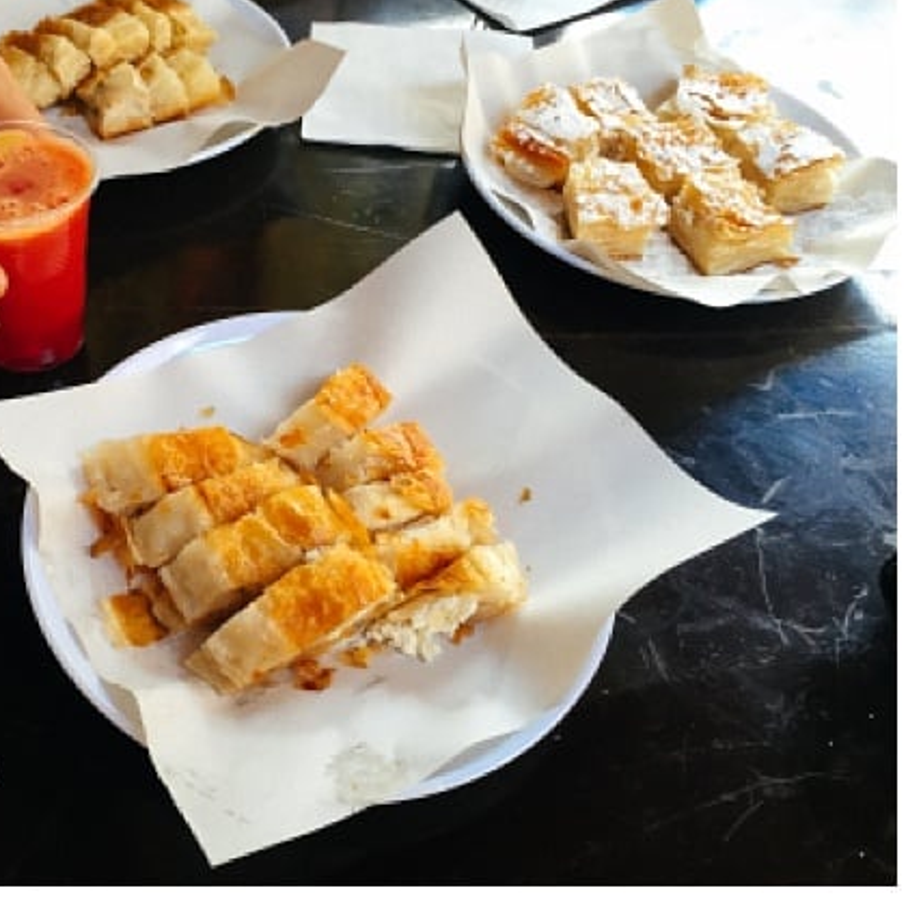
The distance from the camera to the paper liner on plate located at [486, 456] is 74.0cm.
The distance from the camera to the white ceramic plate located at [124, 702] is 63.6cm.
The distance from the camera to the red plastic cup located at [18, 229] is 72.7cm.
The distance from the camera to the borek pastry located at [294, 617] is 64.4cm.
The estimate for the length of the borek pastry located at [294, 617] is 7.8cm.
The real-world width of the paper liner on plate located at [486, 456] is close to 23.6cm.
